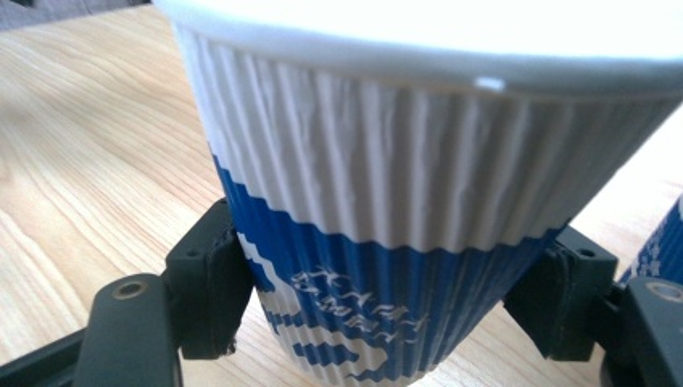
Q: Please report the distance between the lens and the surface at 140,200. Tell me briefly.
A: Roughly 8.2 inches.
Q: Find the real distance, not the image one, between the surface at 287,305 and the surface at 289,226. Tell me briefly.
A: Straight line: 0.9 inches.
Q: Measure the surface at 546,370 to the surface at 94,205, straight line. Tell me briefly.
A: Roughly 9.7 inches in a straight line.
